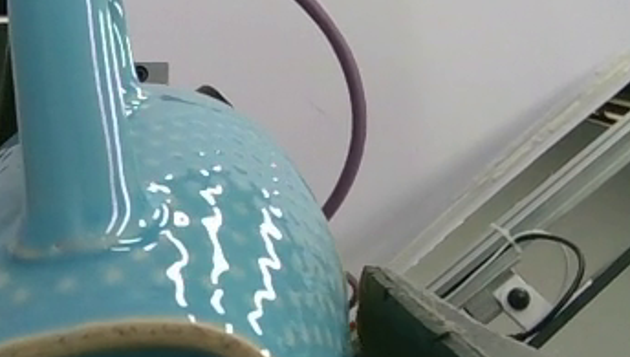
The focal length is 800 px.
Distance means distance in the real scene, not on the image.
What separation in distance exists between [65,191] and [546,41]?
3.110ft

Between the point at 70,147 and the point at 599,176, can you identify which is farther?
the point at 599,176

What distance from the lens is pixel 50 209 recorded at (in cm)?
9.2

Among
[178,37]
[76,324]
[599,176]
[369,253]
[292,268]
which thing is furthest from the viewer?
[369,253]

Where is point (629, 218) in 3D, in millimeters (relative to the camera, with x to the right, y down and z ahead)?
(1483, 195, 4141)

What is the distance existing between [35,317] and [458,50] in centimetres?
90.3

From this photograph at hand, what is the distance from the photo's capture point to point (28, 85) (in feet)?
0.327

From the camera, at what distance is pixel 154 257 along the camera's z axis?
9.1cm

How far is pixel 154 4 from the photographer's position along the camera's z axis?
0.834 metres

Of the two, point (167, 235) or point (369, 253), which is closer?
point (167, 235)

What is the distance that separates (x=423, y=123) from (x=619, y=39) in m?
0.254

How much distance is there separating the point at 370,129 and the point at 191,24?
0.240 m

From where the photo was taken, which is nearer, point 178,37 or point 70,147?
point 70,147

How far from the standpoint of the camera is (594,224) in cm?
422.2

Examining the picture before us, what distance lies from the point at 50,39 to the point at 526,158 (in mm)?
942

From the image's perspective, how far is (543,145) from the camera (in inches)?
39.57

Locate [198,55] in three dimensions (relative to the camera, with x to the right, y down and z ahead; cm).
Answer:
(-12.9, -13.4, 86.2)

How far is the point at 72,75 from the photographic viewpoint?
0.328ft

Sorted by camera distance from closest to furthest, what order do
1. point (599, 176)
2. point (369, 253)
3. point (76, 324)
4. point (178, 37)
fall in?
1. point (76, 324)
2. point (178, 37)
3. point (599, 176)
4. point (369, 253)

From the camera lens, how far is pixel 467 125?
0.976 metres

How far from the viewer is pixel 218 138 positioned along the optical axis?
0.405 feet

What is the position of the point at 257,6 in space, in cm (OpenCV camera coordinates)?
(-6.5, -18.7, 86.8)

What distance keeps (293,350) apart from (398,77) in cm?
85.9
